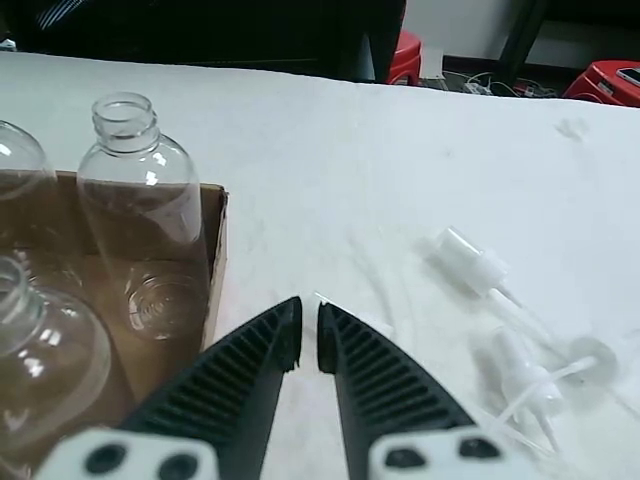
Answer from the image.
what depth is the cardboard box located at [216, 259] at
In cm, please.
That's 18.3 cm.
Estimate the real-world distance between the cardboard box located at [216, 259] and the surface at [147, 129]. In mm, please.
59 mm
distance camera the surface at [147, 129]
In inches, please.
Roughly 5.7 in from the viewpoint.
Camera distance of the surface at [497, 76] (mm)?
Roughly 1858 mm.
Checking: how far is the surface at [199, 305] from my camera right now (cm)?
About 21.3 cm.
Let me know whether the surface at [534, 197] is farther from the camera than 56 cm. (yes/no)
no
